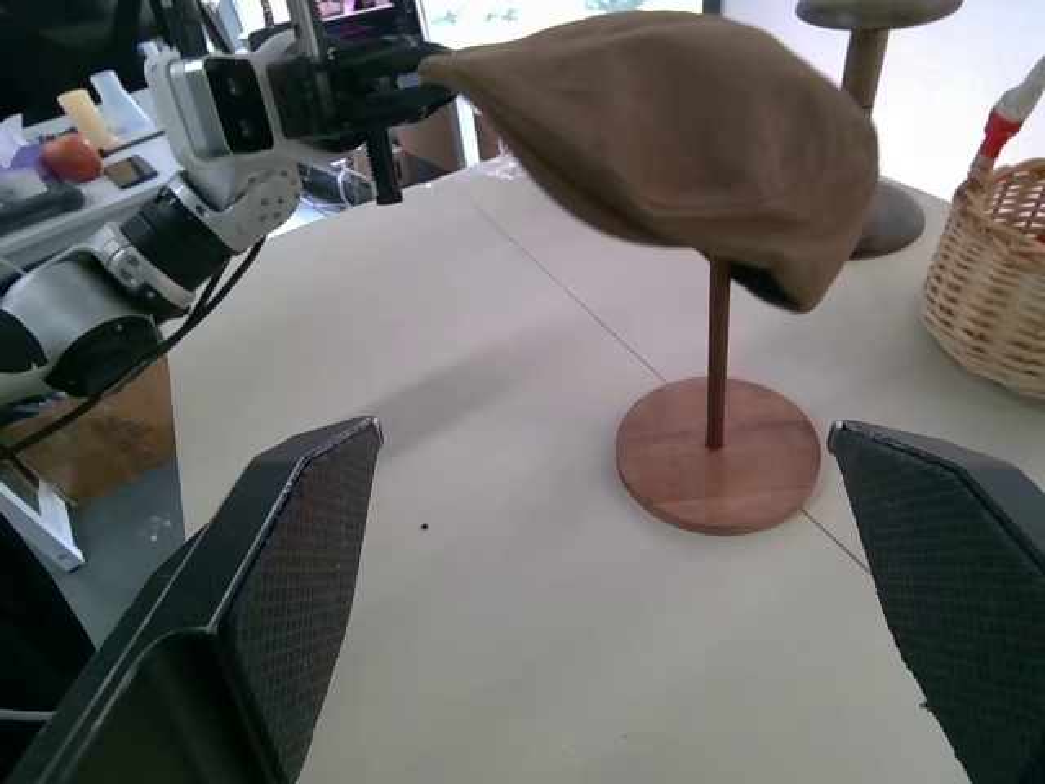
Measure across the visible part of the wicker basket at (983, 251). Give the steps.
True span ≈ 14.8 cm
Endpoints: (983, 157), (983, 376)
Apparent span = 376 - 157 = 219 px
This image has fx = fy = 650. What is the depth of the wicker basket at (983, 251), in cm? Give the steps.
Depth = focal length · true span / apparent span = 650 · 14.8 / 219 = 43.9 cm
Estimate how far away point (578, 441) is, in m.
0.470
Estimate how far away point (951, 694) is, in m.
0.075
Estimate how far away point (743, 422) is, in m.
0.450
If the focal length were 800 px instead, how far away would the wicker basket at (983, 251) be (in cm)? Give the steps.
Depth = focal length · true span / apparent span = 800 · 14.8 / 219 = 54.1 cm
